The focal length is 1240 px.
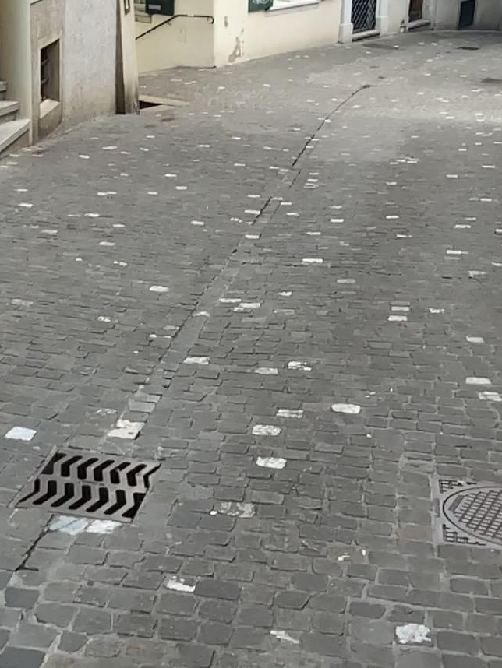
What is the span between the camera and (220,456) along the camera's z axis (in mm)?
4219

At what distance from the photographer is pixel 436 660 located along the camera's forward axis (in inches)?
120

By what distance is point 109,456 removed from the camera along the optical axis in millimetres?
4156

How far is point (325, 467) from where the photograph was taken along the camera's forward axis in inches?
164

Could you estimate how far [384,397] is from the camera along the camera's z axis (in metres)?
4.80

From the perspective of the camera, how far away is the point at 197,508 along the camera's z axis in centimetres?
381
